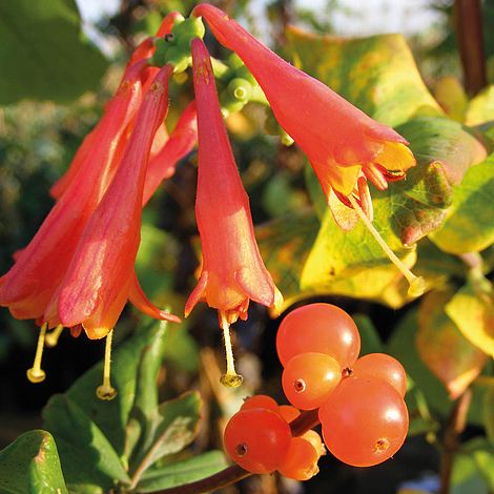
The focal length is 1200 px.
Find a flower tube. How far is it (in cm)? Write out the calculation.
Location: (223, 219)
Edges: (198, 39), (239, 383)
Size in pixels = √((239 - 198)² + (383 - 39)²) = 346 px
Real size ≈ 4.7 cm
Distance = focal length × real size / size in pixels = 1200 × 4.7 / 346 = 16.3 cm
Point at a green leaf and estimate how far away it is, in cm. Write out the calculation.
Location: (367, 73)
Edges: (287, 36), (441, 111)
Size in pixels = √((441 - 287)² + (111 - 36)²) = 171 px
Real size ≈ 3.1 cm
Distance = focal length × real size / size in pixels = 1200 × 3.1 / 171 = 21.8 cm
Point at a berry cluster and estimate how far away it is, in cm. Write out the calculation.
Location: (327, 390)
Edges: (245, 468), (384, 354)
Size in pixels = √((384 - 245)² + (468 - 354)²) = 180 px
Real size ≈ 2.3 cm
Distance = focal length × real size / size in pixels = 1200 × 2.3 / 180 = 15.3 cm
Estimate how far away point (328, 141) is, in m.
0.161
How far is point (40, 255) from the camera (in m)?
0.172
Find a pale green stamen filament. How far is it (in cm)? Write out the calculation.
Location: (406, 272)
Edges: (348, 196), (422, 293)
Size in pixels = √((422 - 348)² + (293 - 196)²) = 122 px
Real size ≈ 1.7 cm
Distance = focal length × real size / size in pixels = 1200 × 1.7 / 122 = 16.7 cm
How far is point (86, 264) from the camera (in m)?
0.161
